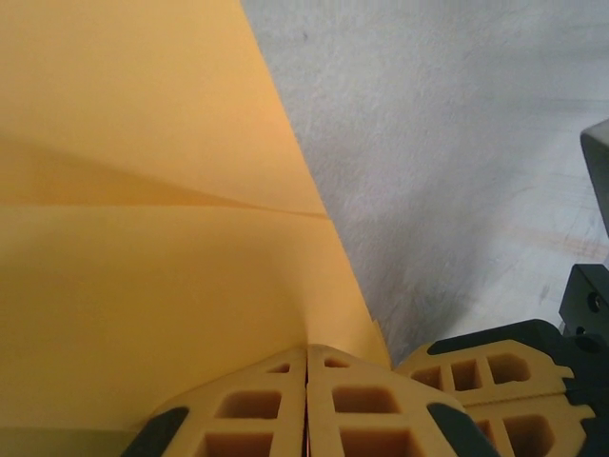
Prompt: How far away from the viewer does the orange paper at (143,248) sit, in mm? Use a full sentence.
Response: The camera sees the orange paper at (143,248) at a depth of 57 mm.

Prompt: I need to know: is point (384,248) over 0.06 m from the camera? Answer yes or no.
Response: yes

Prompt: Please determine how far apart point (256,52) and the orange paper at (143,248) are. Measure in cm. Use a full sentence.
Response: In the real scene, point (256,52) and the orange paper at (143,248) are separated by 3.9 cm, point to point.

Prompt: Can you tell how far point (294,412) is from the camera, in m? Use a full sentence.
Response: In this image, the depth of point (294,412) is roughly 0.062 m.

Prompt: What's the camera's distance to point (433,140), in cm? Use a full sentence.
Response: From the viewpoint of this photo, point (433,140) is 11.4 cm away.

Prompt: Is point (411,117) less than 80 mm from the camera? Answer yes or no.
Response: no

